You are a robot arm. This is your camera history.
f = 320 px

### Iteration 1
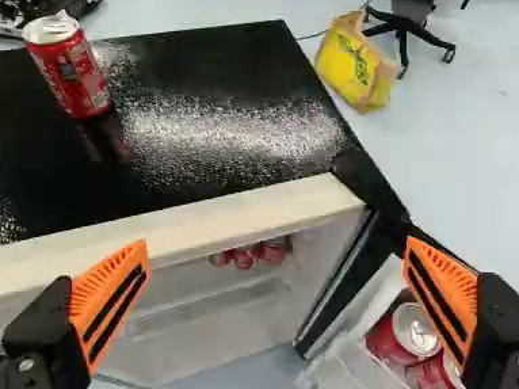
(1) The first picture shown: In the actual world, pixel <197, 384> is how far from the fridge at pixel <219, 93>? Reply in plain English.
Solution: Best guess: 833 mm.
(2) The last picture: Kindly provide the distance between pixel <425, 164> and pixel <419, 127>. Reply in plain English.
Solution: Somewhere around 238 mm.

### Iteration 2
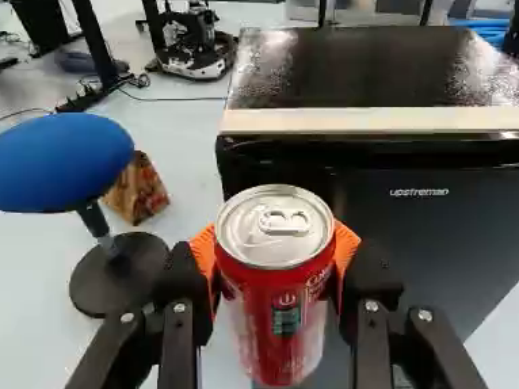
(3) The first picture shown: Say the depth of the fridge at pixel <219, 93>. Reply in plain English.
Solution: Roughly 442 mm from the viewpoint.
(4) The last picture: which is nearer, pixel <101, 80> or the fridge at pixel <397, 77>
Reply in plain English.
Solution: The fridge at pixel <397, 77>, it seems.
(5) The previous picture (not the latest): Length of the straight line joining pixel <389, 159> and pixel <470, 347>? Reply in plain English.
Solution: I'd say 1423 mm.
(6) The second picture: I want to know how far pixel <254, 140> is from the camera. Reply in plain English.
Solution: Looks like 354 mm.
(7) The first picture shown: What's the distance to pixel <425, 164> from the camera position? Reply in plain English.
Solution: Somewhere near 1415 mm.
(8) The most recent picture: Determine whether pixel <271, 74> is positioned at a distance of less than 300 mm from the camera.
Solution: no
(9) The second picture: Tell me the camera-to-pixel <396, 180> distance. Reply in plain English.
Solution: The camera is 360 mm from pixel <396, 180>.
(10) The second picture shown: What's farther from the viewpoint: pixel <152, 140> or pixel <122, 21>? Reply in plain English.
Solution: pixel <122, 21>
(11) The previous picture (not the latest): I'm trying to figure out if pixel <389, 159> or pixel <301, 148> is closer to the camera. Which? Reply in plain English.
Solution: Pixel <301, 148>, I think.
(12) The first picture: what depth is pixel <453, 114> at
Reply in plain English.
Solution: 1605 mm from the camera.
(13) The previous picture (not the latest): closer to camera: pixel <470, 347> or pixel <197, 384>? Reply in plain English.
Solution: Looks like pixel <470, 347>.
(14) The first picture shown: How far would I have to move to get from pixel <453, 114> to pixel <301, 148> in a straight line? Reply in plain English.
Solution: It's about 1588 mm.
